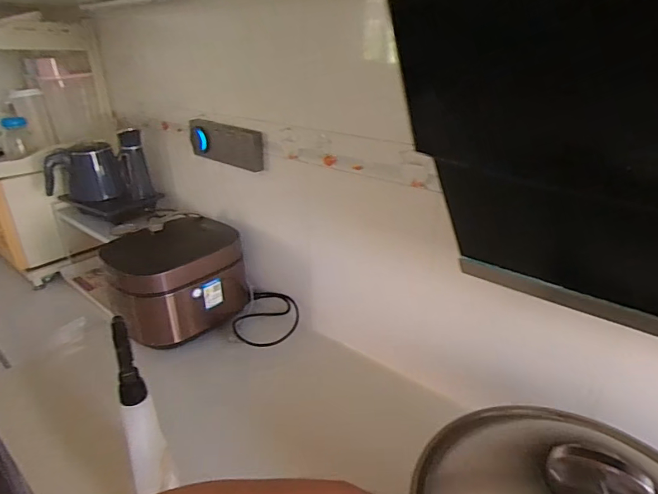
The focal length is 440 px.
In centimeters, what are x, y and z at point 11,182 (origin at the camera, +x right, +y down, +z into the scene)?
(-88.9, -18.1, 124.1)

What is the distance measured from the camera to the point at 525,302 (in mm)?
742

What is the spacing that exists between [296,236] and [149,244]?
33.3 cm

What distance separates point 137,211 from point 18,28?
54.7 cm

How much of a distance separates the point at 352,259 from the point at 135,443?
550 millimetres

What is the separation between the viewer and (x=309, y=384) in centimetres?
101.8

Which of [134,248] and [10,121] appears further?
[10,121]

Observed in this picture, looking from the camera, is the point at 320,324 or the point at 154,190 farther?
the point at 154,190

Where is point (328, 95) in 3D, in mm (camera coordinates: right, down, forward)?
(-1, -284, 834)

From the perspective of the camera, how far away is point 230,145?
40.11 inches

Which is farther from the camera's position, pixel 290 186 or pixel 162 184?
pixel 162 184

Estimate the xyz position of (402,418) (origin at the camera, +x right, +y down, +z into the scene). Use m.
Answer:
(0.163, 0.379, 0.980)

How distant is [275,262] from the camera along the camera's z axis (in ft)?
3.499

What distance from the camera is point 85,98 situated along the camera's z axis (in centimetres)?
130.3

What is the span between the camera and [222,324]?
1.151 meters

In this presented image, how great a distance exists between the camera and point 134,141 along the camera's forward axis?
4.104ft

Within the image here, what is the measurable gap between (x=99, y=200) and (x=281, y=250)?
0.563 meters

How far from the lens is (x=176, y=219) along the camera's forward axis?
1.089 metres

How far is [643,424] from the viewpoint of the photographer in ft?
2.133

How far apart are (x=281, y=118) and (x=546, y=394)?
0.722 metres

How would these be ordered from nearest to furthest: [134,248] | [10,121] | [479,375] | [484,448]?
[484,448], [479,375], [134,248], [10,121]

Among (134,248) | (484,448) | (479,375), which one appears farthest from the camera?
(134,248)

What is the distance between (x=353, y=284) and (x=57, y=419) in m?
0.703
